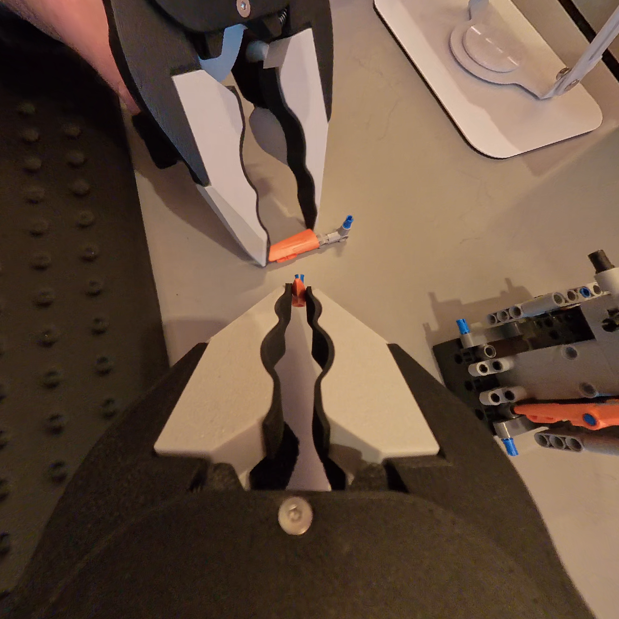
[INFO] z offset the point at (208, 64) from the point at (134, 51): 33 mm.
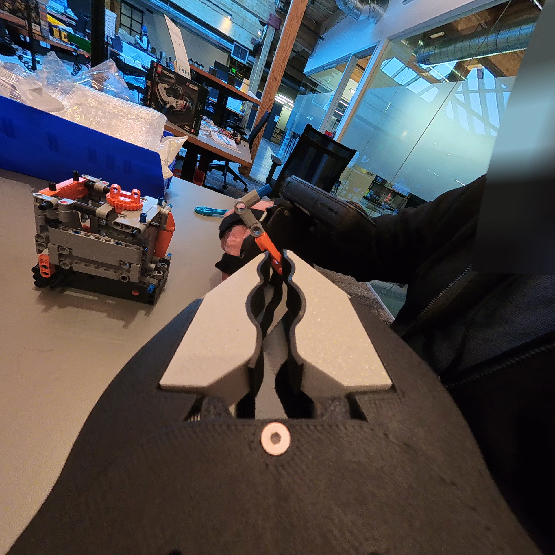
[INFO] z offset the point at (124, 40) from the point at (401, 134): 1244 mm.
